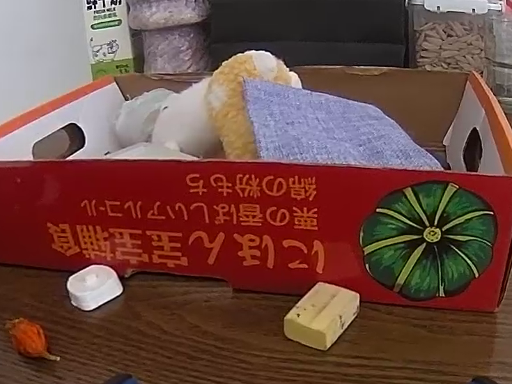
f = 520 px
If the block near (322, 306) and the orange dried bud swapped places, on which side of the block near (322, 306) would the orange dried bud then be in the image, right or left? right
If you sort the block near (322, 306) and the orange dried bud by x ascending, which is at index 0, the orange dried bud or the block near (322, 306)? the orange dried bud
